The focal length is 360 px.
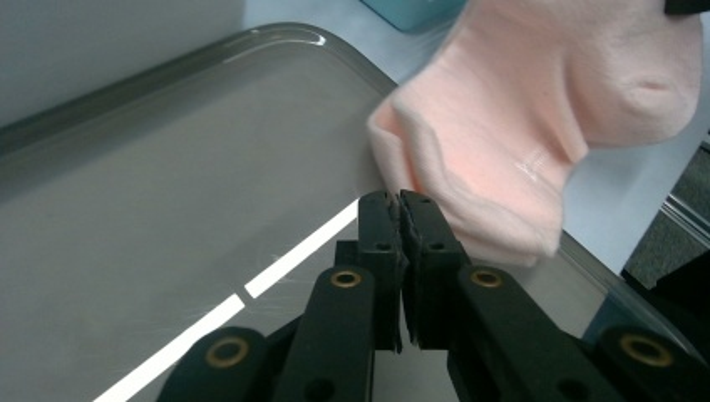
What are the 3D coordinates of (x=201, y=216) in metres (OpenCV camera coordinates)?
(-0.053, 0.005, 0.126)

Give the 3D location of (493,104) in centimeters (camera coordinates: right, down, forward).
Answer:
(5.6, -3.9, 14.7)

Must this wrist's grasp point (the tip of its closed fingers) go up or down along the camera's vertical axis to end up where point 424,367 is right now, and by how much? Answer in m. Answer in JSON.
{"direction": "down", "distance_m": 0.045}

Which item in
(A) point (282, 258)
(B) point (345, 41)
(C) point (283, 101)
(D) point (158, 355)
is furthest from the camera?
(B) point (345, 41)

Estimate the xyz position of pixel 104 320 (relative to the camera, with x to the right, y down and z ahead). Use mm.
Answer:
(-74, 35, 106)

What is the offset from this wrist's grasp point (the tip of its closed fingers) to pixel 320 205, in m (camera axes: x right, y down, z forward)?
(-0.023, -0.006, 0.023)

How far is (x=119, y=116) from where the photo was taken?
13.8cm

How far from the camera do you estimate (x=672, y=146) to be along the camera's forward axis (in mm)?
188

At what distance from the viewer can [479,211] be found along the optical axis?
0.337 feet

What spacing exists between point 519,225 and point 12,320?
0.147 metres

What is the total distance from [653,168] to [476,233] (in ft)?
0.450

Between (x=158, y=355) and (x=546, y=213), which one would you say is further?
(x=546, y=213)

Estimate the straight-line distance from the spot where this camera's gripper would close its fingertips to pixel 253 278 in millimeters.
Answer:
47

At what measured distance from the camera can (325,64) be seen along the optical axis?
170 millimetres

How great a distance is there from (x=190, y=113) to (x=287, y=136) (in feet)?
0.130

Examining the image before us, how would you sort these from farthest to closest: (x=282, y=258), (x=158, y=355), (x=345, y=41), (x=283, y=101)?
(x=345, y=41) > (x=283, y=101) > (x=282, y=258) > (x=158, y=355)

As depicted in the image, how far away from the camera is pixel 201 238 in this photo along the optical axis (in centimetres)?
12.2

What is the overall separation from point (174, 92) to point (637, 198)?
0.209 meters

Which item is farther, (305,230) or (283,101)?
(283,101)

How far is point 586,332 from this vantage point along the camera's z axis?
0.423 feet

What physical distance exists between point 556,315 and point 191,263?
0.129 metres

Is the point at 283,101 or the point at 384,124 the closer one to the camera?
the point at 384,124

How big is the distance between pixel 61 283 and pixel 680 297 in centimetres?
46.3

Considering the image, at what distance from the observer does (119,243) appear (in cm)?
11.7

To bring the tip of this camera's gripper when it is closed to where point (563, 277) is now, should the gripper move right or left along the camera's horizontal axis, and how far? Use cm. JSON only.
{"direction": "right", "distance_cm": 7.0}

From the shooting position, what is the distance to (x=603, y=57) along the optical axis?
13.2 cm

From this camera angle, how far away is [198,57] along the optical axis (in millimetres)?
155
